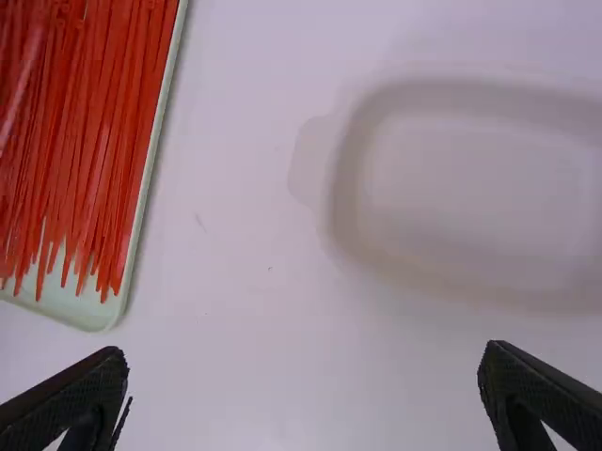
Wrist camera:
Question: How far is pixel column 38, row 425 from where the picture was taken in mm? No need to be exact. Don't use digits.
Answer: sixty-five millimetres

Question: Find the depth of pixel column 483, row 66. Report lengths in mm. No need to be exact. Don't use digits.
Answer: two hundred fifty-five millimetres

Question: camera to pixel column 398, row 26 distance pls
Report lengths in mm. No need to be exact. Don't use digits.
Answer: two hundred seventy-one millimetres

